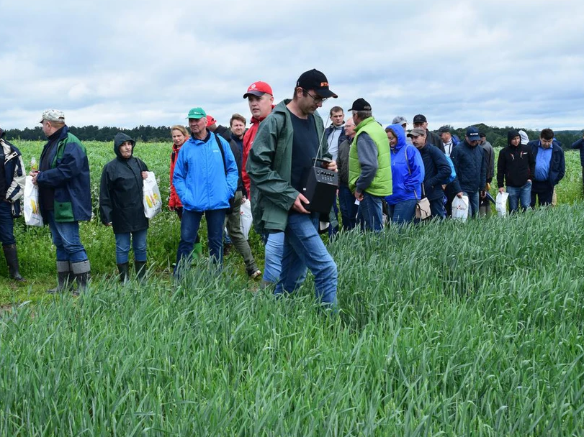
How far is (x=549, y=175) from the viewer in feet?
41.0

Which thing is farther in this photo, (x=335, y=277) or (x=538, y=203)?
(x=538, y=203)

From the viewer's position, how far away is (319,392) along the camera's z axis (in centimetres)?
284

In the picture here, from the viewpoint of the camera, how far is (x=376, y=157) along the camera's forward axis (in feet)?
23.4

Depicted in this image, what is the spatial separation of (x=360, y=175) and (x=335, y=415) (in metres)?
4.83

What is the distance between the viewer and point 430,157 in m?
9.15

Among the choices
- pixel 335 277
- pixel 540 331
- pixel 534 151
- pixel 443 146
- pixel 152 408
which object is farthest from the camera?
pixel 534 151

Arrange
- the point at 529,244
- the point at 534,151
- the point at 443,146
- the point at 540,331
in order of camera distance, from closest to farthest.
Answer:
the point at 540,331 → the point at 529,244 → the point at 443,146 → the point at 534,151

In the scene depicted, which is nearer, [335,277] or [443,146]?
[335,277]

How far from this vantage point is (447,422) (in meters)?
2.60

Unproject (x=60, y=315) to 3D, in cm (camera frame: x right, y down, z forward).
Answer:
(-144, 61, 401)

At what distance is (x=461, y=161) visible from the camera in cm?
1084

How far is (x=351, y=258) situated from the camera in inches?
225

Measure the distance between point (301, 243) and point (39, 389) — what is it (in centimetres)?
227

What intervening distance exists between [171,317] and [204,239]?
17.4 feet

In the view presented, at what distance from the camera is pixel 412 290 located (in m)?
4.96

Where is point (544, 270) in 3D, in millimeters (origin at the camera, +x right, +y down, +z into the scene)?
(2102, 436, 5463)

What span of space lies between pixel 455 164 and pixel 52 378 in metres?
8.97

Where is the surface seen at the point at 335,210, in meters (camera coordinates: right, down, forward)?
(0.65, -0.12, 9.59)

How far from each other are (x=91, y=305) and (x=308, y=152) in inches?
74.1

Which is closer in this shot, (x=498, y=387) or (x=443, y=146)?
(x=498, y=387)

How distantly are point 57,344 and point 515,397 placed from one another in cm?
230

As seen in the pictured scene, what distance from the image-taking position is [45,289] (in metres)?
7.41
